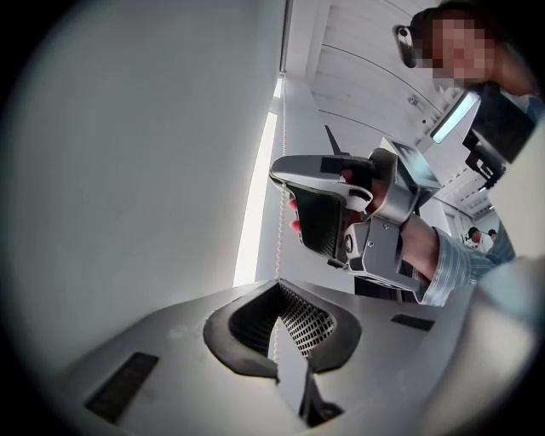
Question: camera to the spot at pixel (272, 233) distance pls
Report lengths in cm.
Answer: The spot at pixel (272, 233) sits about 20.1 centimetres away.

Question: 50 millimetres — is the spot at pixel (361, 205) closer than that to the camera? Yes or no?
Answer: no

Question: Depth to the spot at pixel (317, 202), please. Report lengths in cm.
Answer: The spot at pixel (317, 202) sits about 13.6 centimetres away.

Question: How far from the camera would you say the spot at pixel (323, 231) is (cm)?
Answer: It's roughly 13.3 centimetres from the lens.

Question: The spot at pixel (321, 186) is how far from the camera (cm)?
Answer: I'd estimate 12.2 centimetres.

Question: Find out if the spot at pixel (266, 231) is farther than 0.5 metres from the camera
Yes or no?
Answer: no

